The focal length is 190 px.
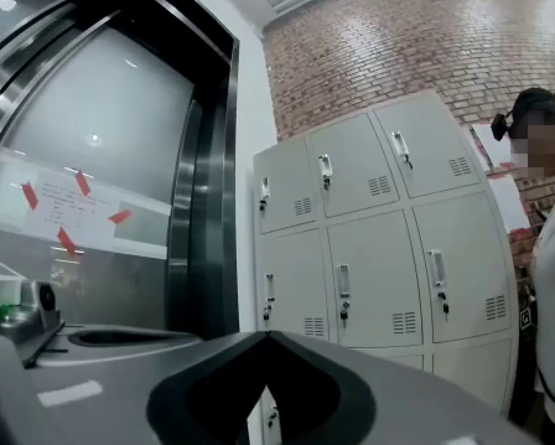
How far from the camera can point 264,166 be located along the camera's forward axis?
897 mm

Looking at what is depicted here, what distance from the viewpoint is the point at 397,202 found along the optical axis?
55.6cm

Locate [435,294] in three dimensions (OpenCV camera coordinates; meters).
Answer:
(0.458, 0.197, 0.424)

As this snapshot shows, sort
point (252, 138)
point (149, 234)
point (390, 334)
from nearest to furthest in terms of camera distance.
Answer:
1. point (390, 334)
2. point (149, 234)
3. point (252, 138)

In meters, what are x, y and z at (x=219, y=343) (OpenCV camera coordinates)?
(-0.032, 0.067, 0.088)

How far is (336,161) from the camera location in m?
0.709

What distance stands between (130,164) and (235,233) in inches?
20.26

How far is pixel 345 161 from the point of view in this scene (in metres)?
0.691

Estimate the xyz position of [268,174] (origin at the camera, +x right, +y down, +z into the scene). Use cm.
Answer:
(-4.3, -22.8, 87.0)

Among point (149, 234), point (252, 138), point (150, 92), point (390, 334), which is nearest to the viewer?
point (390, 334)

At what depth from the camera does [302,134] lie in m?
0.832

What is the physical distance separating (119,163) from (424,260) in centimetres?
110.1

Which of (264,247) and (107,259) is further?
(264,247)

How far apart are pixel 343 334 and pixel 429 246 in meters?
0.380

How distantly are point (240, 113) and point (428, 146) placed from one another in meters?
0.976

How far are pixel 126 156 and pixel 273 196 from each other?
2.077 feet

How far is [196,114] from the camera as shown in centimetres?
98.0

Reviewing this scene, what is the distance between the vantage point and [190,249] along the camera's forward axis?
737 millimetres

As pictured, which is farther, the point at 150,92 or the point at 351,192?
the point at 150,92

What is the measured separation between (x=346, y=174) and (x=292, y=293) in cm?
48.3

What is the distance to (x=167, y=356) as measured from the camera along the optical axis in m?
0.060

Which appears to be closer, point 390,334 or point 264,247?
point 390,334

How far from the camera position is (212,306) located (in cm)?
59.7
